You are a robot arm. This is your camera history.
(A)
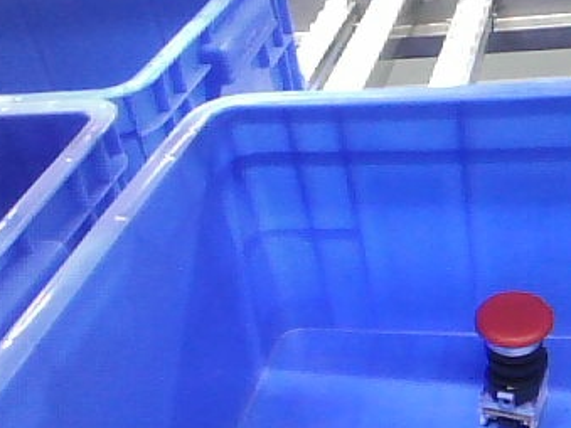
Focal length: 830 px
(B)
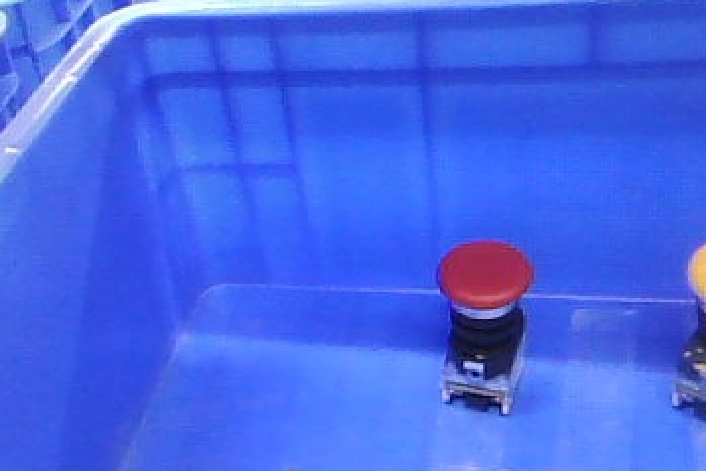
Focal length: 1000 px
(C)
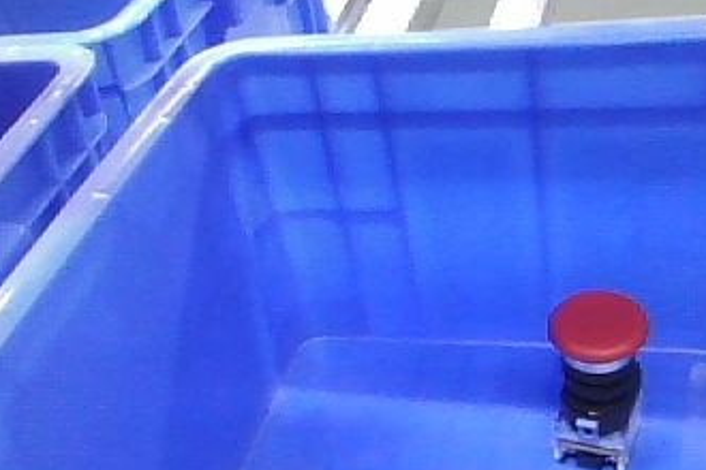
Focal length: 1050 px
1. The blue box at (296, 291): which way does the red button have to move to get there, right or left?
Left.
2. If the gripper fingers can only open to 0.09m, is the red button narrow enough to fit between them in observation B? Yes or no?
Yes.
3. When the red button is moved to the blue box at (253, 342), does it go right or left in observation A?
Left.
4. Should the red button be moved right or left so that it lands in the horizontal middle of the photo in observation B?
Left.
